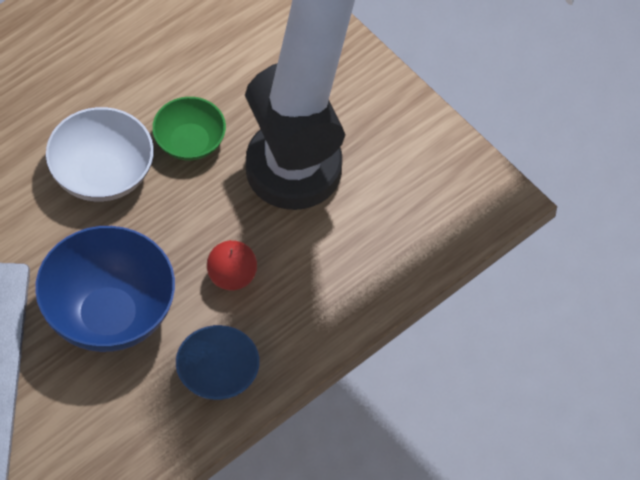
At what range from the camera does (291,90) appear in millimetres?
3161

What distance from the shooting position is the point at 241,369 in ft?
10.51

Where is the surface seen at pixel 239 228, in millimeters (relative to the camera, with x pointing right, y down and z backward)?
(-105, -15, -3317)

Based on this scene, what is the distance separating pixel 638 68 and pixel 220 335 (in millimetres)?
1440

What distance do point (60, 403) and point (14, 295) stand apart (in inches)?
6.38

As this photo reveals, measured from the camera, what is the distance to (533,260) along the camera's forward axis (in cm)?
420.9

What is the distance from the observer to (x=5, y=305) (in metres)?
3.24

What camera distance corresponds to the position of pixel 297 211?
3332 millimetres

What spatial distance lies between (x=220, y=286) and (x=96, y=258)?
16.4 cm

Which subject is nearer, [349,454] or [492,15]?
[349,454]

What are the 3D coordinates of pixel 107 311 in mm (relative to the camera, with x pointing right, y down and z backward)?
(-270, 91, -3244)

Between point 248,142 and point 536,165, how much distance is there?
1027 millimetres

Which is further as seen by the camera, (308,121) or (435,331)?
(435,331)

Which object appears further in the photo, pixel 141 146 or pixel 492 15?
pixel 492 15

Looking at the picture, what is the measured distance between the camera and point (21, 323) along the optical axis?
3.22 metres

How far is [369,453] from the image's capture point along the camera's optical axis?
158.21 inches

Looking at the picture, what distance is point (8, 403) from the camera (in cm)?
316.5

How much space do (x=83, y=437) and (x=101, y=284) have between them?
216mm

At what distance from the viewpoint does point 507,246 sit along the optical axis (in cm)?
332.1

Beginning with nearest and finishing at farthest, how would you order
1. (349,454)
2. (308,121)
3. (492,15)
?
1. (308,121)
2. (349,454)
3. (492,15)

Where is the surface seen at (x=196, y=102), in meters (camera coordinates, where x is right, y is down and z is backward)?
(-0.164, -0.182, -3.386)

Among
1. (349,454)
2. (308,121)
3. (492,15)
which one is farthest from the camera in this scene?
(492,15)

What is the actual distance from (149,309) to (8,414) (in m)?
0.23
